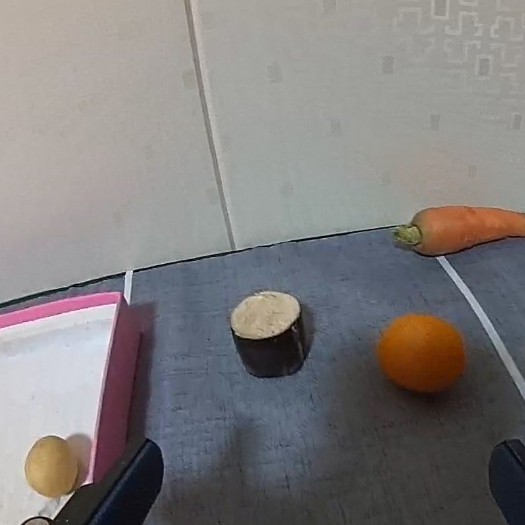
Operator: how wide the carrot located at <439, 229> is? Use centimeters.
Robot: 2.6 centimeters.
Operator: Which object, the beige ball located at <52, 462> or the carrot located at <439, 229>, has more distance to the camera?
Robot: The carrot.
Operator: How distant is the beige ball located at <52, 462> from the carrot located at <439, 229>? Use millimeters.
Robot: 235 millimeters.
